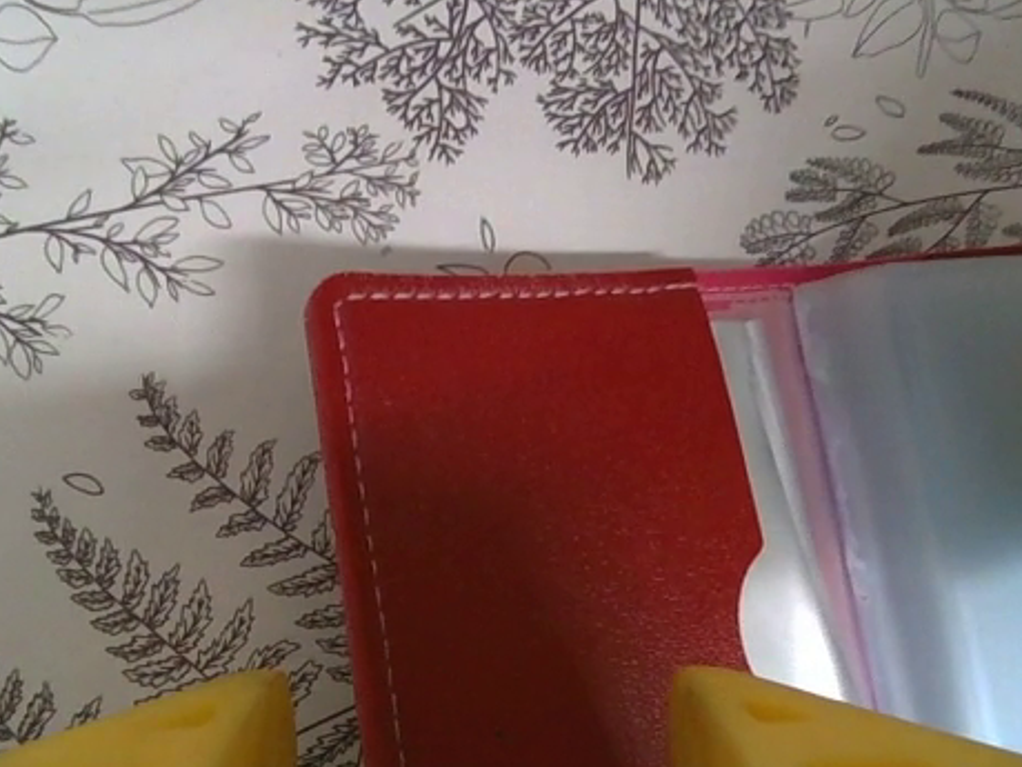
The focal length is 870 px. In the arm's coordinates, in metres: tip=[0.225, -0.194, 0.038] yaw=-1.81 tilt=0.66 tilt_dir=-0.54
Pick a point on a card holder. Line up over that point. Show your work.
Card holder: pixel (527, 525)
Going straight down, the gripper lands at: (476, 701)
Error right in the picture ≈ 0.008 m
Error up in the picture ≈ 0.019 m
Picture right, in the arm's axes = (cos(yaw), sin(yaw)) = (cos(-1.81), sin(-1.81)) = (-0.237, -0.972)
Picture up, in the arm's axes = (-sin(yaw), cos(yaw)) = (0.972, -0.237)
Move = error right × picture right + error up × picture up = 0.008 × (-0.237, -0.972) + 0.019 × (0.972, -0.237) = (0.017, -0.012) m
Goal = tip + move = (0.225, -0.194) + (0.017, -0.012) = (0.242, -0.206) m
Length of the move = √(0.017² + (-0.012)²) = 0.021 m
Lined up already (within 0.02 m)? 0.021 ≥ 0.02, so no
